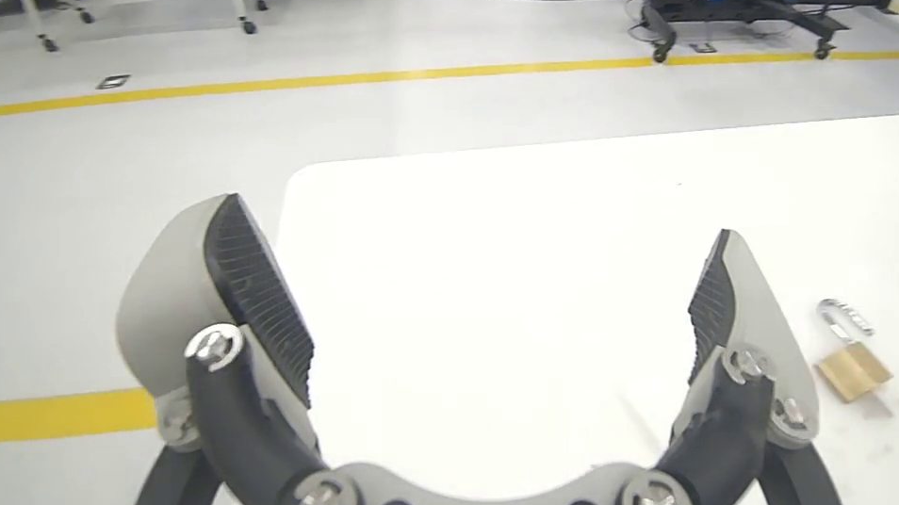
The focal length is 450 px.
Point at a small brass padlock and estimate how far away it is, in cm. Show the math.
Pixel: (854, 372)
Edge pixels: (821, 302), (866, 392)
Span in the image = √((866 − 821)² + (392 − 302)²) = 101 px
Actual span ≈ 7.9 cm
Depth = focal length × actual span / span in the image = 450 × 7.9 / 101 = 35.2 cm
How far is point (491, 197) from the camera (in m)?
0.46
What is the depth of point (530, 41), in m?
2.42
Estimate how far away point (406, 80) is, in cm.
207.8
